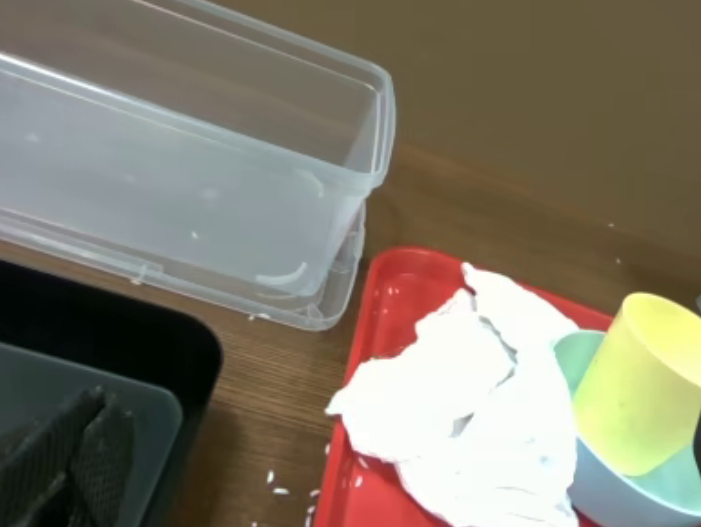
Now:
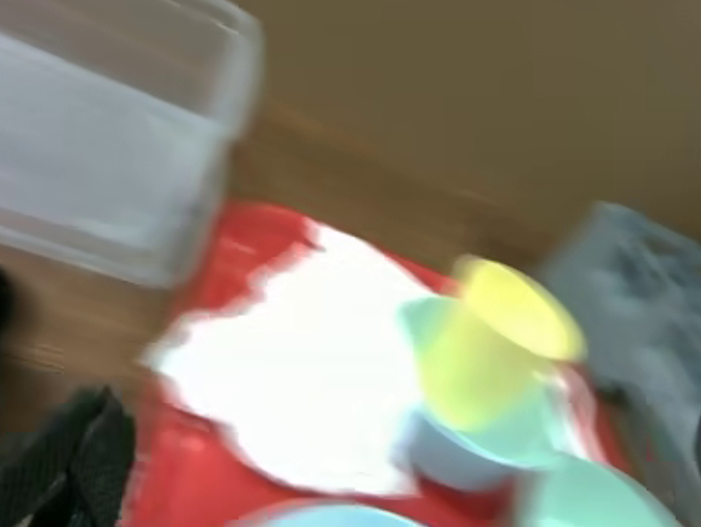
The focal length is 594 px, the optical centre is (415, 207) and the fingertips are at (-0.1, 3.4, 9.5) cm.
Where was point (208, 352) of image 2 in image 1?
[372, 394]
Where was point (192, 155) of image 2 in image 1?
[343, 207]
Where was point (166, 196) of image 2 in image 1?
[322, 245]
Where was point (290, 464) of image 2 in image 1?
[452, 504]
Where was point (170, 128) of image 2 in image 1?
[322, 184]
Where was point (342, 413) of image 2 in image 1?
[500, 454]
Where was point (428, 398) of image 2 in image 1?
[586, 439]
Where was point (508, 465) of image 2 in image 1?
[687, 514]
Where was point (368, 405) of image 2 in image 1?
[526, 446]
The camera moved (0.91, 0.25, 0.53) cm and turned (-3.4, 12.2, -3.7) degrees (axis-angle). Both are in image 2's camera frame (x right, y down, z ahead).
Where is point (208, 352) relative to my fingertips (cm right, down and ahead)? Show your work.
Match in image 1: (372, 394)
Lens distortion: small
Without the rotation = (372, 394) rotated by (3.4, -12.2, 3.7) degrees = (231, 355)
Disparity in x = 231 - 208 = 23 px
Pixels from centre = 231 - 415 = -184 px
Depth = (focal length × move right - pixels from centre × move ahead) / disparity = (594 × 0.91 - (-184) × 0.53) / 23 = (540.54 - (-97.52)) / 23 = 638.06 / 23 = 27.7 cm
Right of the camera = (x - centre x) × depth / focal length = (208 - 415) × 27.7 / 594 = -9.7 cm
Down from the camera = (y - centre y) × depth / focal length = (352 - 207) × 27.7 / 594 = 6.8 cm
Offset = (right, down, depth) - fingertips = (-9.7, 6.8, 27.7) - (-0.1, 3.4, 9.5) = (-9.6, 3.4, 18.2) cm
Between the fingers? no
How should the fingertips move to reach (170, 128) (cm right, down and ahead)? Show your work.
Match in image 1: (322, 184)
Lens distortion: small, but the parallax is too slight for a reliable depth
Depth by eye ≈ 27.7 cm
Right of the camera = (x - centre x) × depth / focal length = (170 - 415) × 27.7 / 594 = -11.4 cm
Down from the camera = (y - centre y) × depth / focal length = (128 - 207) × 27.7 / 594 = -3.7 cm
Offset = (right, down, depth) - fingertips = (-11.4, -3.7, 27.7) - (-0.1, 3.4, 9.5) = (-11.3, -7.1, 18.2) cm
Between the fingers? no
